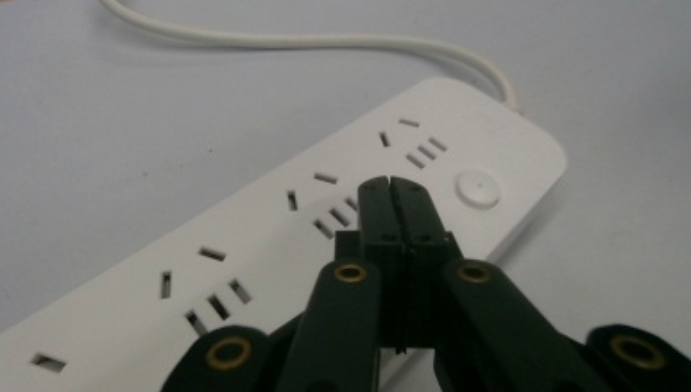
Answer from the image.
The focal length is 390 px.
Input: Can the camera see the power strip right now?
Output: yes
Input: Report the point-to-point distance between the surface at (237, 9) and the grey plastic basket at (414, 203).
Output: can't see any grey plastic basket
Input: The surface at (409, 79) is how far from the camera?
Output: approximately 8.4 inches
